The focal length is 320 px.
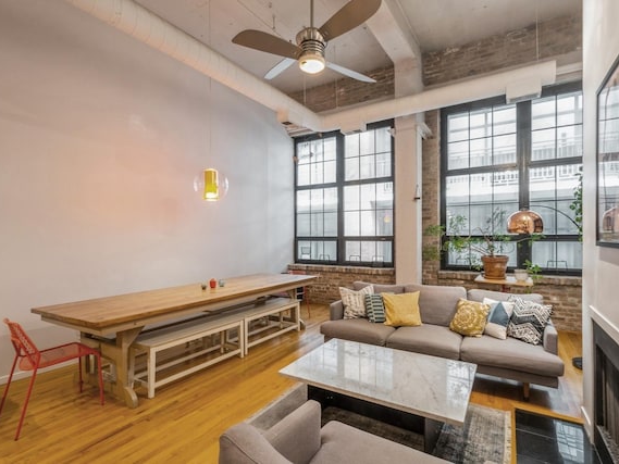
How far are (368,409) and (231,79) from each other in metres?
3.84

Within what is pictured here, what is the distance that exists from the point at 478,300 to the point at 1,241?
484cm

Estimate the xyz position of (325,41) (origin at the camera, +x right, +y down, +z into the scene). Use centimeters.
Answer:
(14, -152, 255)

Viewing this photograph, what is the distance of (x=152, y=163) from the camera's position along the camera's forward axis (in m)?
4.39

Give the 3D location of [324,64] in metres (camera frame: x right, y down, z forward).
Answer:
(0.13, -1.35, 2.57)

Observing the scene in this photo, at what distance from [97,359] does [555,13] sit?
693cm

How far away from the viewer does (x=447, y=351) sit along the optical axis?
2885 mm

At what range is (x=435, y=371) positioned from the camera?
2.40m

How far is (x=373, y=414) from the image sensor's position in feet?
7.90

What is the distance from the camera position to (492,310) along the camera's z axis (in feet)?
10.5

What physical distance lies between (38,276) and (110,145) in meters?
1.64

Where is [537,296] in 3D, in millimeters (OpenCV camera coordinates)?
(2415, 676, 3258)

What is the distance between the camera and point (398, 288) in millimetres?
3923

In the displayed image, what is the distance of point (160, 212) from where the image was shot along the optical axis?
448 cm

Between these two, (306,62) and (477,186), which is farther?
(477,186)

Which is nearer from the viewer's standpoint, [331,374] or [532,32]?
[331,374]

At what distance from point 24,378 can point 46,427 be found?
1172mm

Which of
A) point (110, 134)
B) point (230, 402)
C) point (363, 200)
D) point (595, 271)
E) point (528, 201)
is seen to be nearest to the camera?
point (595, 271)

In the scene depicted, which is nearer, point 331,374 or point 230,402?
point 331,374

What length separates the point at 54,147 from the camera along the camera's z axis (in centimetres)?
351

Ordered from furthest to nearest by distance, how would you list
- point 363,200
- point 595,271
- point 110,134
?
point 363,200
point 110,134
point 595,271

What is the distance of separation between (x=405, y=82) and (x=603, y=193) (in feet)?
12.1

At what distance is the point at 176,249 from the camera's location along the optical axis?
4679 mm
